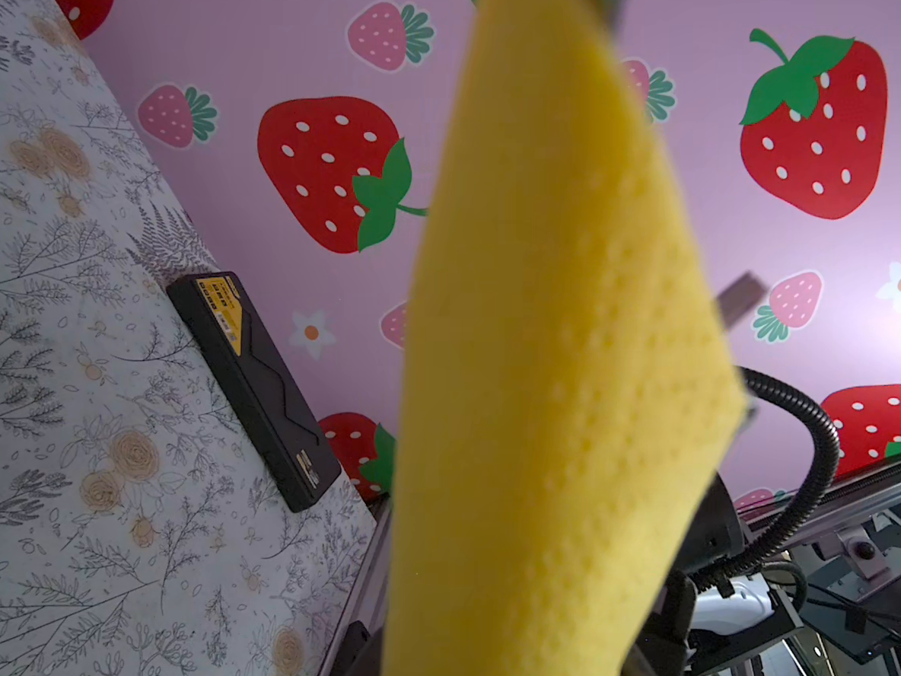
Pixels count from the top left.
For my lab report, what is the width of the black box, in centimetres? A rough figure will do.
7 cm.
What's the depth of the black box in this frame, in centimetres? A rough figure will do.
51 cm.
